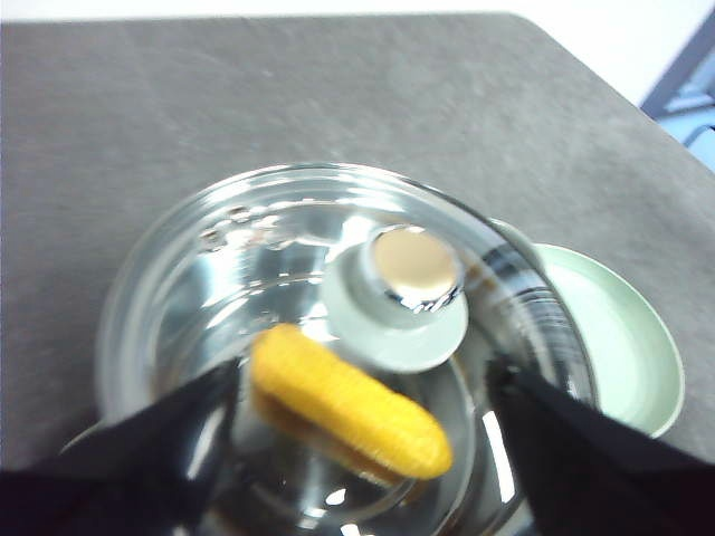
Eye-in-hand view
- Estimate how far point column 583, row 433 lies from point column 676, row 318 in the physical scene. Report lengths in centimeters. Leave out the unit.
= 53.0
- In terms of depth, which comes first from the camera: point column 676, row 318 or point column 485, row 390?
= point column 485, row 390
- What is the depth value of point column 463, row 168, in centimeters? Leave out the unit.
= 60.6
